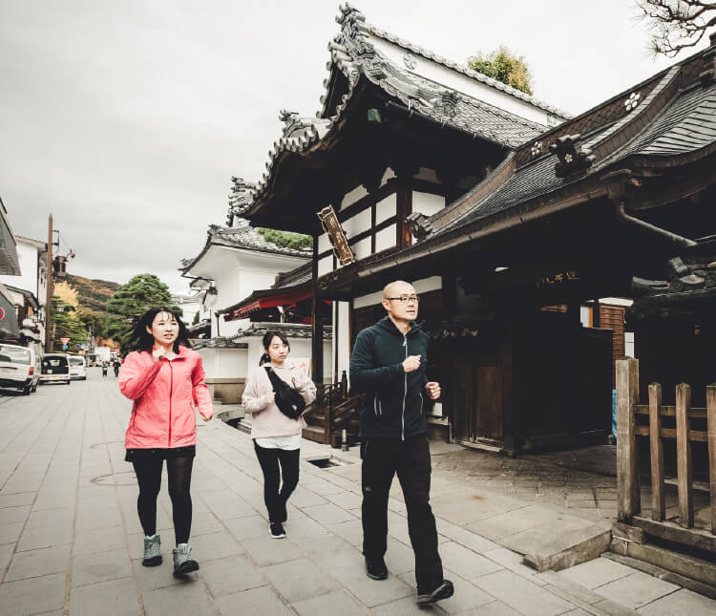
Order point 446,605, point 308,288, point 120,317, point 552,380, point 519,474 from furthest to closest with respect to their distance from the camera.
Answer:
1. point 120,317
2. point 308,288
3. point 552,380
4. point 519,474
5. point 446,605

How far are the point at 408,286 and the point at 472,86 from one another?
10613mm

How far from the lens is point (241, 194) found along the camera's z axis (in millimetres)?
19125

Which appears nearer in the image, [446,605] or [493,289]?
[446,605]

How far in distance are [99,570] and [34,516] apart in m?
1.93

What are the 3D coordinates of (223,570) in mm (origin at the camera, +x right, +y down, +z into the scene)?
(-976, 1911, 3326)

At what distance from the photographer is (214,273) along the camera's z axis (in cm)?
2142

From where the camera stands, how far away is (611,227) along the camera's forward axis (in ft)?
16.2

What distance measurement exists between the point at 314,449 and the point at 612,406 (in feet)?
17.8

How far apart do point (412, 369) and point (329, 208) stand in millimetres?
7753

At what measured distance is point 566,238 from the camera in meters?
5.48

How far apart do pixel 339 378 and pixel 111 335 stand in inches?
1535

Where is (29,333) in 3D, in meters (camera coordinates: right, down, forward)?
(-24.18, 1.90, 33.59)

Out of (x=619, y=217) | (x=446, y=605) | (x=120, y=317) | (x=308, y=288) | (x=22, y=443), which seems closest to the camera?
(x=446, y=605)

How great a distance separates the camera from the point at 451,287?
802 cm

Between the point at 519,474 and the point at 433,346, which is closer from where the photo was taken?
the point at 519,474

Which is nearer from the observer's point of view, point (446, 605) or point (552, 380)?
point (446, 605)

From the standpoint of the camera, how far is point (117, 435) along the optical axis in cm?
1010

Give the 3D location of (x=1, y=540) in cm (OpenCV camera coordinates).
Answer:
(-310, 202, 397)

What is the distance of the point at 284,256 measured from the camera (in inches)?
738

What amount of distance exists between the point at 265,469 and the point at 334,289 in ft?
17.6

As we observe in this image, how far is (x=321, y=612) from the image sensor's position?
2756 mm

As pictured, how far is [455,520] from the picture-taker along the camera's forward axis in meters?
4.34
